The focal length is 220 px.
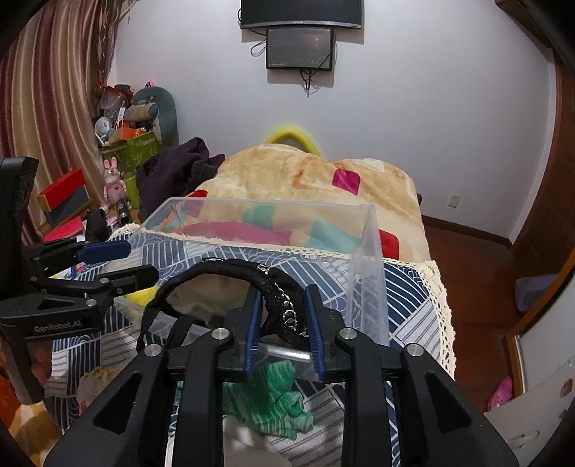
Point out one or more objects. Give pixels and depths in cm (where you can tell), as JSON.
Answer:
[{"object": "black chain-trimmed headband", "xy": [277, 298]}, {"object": "green knitted cloth", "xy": [277, 395], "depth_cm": 10.2}]

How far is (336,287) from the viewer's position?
0.228 m

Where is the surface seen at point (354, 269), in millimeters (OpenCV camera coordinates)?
(82, 35, 239)

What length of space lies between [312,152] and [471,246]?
1425 millimetres

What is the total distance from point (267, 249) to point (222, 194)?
0.388 metres

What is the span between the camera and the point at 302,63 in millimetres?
969

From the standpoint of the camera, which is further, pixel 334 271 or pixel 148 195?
pixel 148 195

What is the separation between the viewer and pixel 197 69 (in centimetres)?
114.1

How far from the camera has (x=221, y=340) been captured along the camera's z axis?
7.1 cm

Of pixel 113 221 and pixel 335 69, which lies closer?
pixel 113 221

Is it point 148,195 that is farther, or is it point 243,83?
point 243,83

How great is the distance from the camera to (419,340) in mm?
156

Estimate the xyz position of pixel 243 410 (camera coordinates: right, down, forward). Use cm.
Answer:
(-2.1, 9.6, 9.6)

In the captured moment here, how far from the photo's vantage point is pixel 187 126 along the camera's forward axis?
1444 millimetres

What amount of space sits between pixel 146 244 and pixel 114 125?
69.59 inches

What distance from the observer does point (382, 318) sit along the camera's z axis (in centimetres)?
11.8

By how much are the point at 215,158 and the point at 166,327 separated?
31.23 inches

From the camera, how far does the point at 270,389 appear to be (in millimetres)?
102
